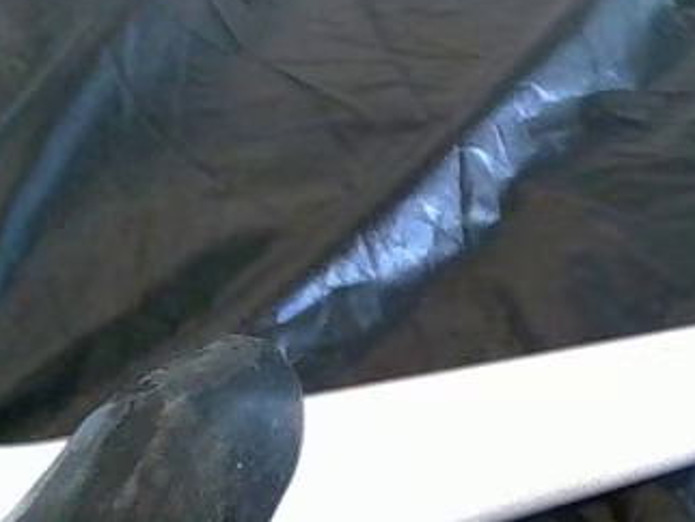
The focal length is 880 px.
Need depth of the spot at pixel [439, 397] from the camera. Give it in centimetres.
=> around 17.5 cm
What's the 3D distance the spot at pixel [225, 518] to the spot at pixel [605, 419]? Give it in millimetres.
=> around 117 mm
